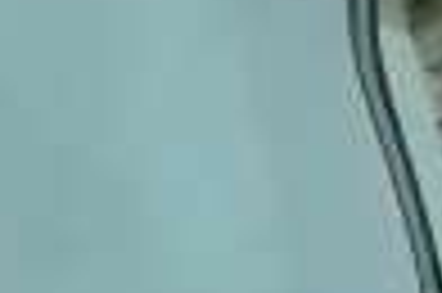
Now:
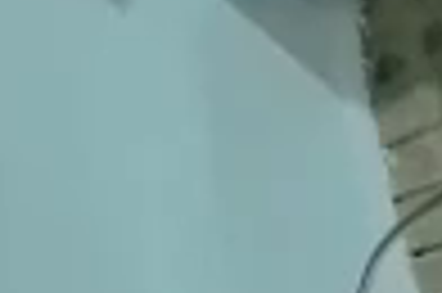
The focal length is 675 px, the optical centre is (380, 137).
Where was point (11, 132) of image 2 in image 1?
[45, 83]
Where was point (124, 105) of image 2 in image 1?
[157, 47]
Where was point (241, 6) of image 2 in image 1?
out of view
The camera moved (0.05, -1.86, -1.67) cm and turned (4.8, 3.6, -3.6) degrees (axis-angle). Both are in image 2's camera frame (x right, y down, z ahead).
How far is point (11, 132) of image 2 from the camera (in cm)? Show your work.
Same point in image 1: (45, 83)
Lens distortion: too large to triangulate
Depth by eye ≈ 59.1 cm
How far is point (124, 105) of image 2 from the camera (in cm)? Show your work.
Same point in image 1: (157, 47)
Lens distortion: too large to triangulate
Depth by eye ≈ 64.4 cm
